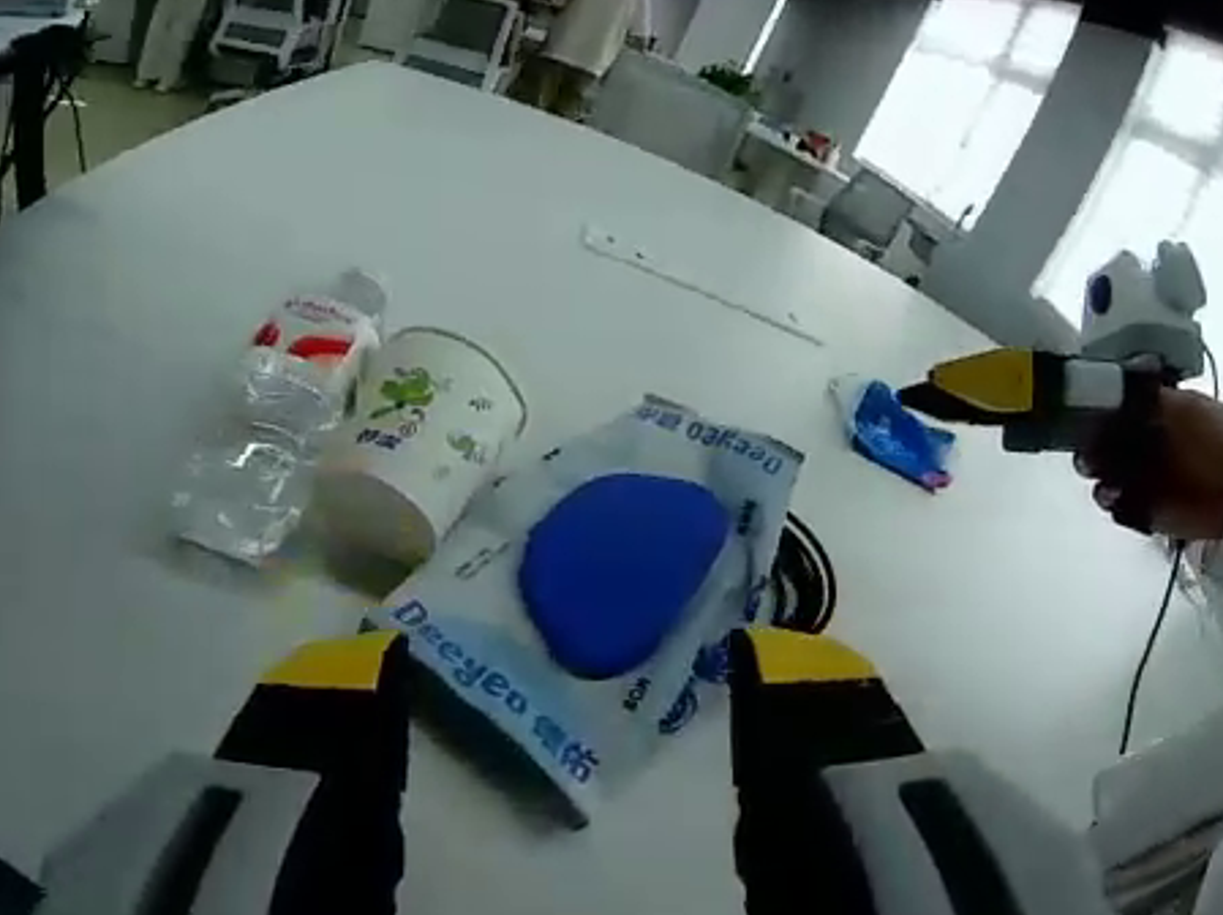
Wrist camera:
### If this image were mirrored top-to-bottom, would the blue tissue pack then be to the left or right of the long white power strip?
right

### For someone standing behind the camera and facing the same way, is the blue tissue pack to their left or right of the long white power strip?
right

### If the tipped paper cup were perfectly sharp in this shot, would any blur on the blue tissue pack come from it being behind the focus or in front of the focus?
behind the focus

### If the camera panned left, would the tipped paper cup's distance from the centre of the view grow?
no

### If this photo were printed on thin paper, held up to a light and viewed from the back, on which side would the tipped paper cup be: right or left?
right

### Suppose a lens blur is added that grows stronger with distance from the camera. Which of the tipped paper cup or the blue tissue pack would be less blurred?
the tipped paper cup

